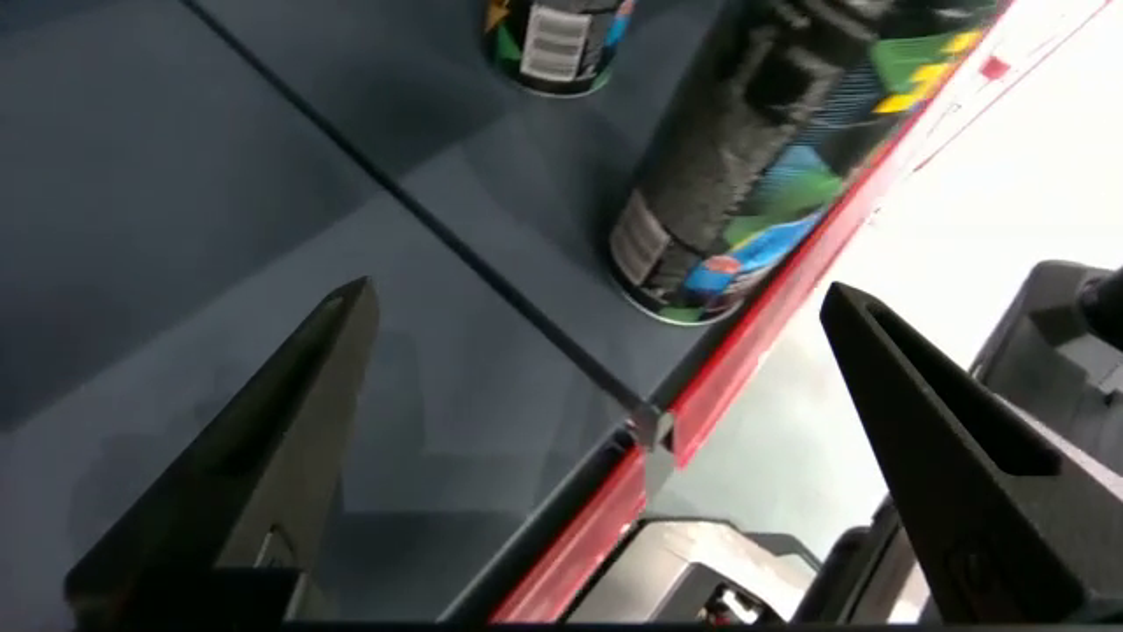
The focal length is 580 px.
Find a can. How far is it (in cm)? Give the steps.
Position in the image: (551, 37)
Edge pixels: (485, 48), (618, 48)
Size in the image = 618 - 485 = 133 px
Actual size ≈ 6.4 cm
Depth = focal length · actual size / size in the image = 580 · 6.4 / 133 = 27.9 cm
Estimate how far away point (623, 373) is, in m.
0.222
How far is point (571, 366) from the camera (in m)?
0.219
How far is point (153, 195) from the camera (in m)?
0.217
